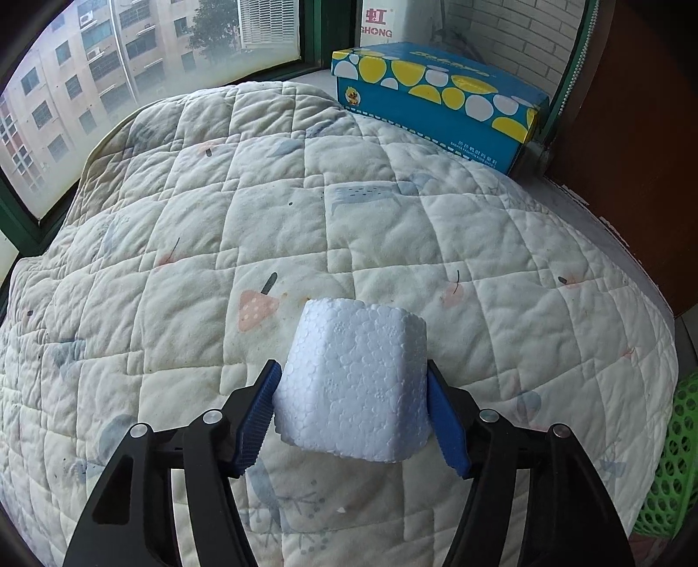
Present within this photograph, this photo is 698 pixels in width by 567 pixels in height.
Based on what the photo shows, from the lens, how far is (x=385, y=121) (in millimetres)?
251

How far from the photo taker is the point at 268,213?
17.9 cm

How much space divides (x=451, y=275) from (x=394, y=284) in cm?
3.8

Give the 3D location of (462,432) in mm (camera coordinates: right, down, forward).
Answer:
(35, 41, 69)

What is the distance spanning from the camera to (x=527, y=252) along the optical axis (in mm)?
169

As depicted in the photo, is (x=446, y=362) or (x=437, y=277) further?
(x=437, y=277)

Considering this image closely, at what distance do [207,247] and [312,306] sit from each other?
10.2 cm

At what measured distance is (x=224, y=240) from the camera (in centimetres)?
16.9

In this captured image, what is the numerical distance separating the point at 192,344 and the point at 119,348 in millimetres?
65

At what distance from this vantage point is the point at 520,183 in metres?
0.214

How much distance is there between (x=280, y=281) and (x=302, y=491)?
0.379 feet

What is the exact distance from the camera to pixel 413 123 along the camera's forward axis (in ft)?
0.754

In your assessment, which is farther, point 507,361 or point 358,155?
point 358,155

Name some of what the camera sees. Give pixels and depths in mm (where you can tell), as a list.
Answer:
- green-framed window (131, 66)
- blue shoebox (441, 103): 187 mm
- white foam block (354, 384): 98 mm
- green mesh basket (672, 458)

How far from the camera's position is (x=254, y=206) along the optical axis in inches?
7.22

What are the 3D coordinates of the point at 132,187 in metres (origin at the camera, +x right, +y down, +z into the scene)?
(-0.232, -0.118, 0.202)

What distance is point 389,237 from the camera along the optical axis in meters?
0.170
